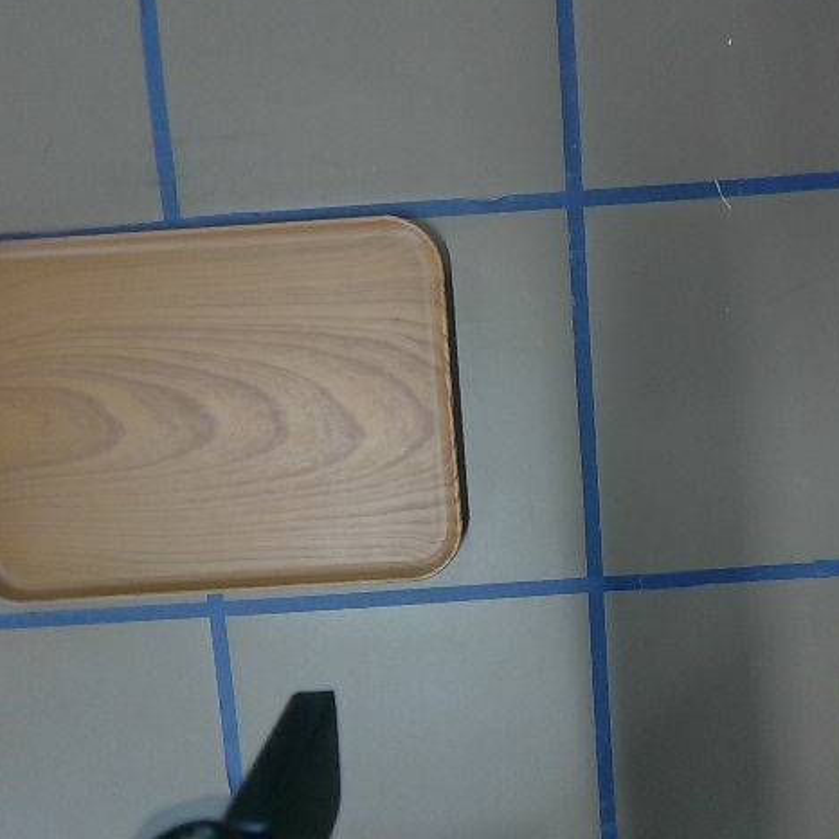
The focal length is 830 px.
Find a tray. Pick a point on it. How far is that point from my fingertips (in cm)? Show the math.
Where the fingertips would meet: pixel (586, 708), depth: about 16.0 cm
Tray: pixel (189, 407), depth: about 51.2 cm
Forward = object depth - fingertip depth = 51.2 - 16.0 = 35.2 cm
Right of the fingertips: about -21.7 cm
Down from the fingertips: about -5.7 cm
Total distance = sqrt(forward^2 + right^2 + down^2) = sqrt(35.2^2 + (-21.7)^2 + (-5.7)^2) = 41.7 cm
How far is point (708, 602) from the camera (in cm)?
52.9
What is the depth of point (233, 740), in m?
0.542
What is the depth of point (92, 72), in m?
0.486
